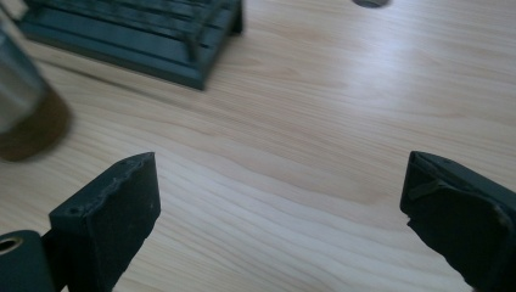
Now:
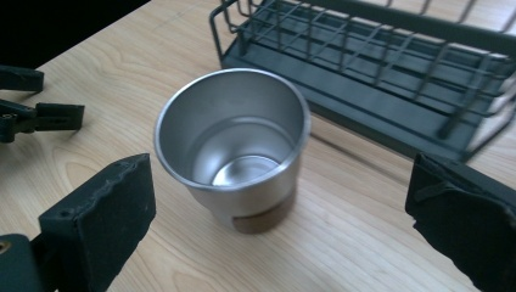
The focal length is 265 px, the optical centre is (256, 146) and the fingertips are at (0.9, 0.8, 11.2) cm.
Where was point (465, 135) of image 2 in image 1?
[206, 57]
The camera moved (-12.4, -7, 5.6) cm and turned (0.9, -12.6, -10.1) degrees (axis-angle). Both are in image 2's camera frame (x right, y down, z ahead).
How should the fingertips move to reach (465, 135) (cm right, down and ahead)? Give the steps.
Match in image 1: (206, 57)
Lens distortion: small
Without the rotation = (206, 57) rotated by (-0.9, 12.6, 10.1) degrees = (280, 60)
Shift in x = 280 - 465 = -185 px
Pixels from centre = 280 - 256 = 24 px
Depth = (focal length * move right - pixels from centre * move ahead) / shift = (265 * (-12.4) - 24 * 5.6) / (-185) = (-3286 - 134.4) / (-185) = -3420.4 / (-185) = 18.5 cm
Right of the camera = (x - centre x) * depth / focal length = (465 - 256) * 18.5 / 265 = 14.6 cm
Down from the camera = (y - centre y) * depth / focal length = (135 - 146) * 18.5 / 265 = -0.8 cm
From the fingertips = (right, down, depth) - fingertips = (14.6, -0.8, 18.5) - (0.9, 0.8, 11.2) = (13.7, -1.6, 7.3) cm
Between the fingers? no
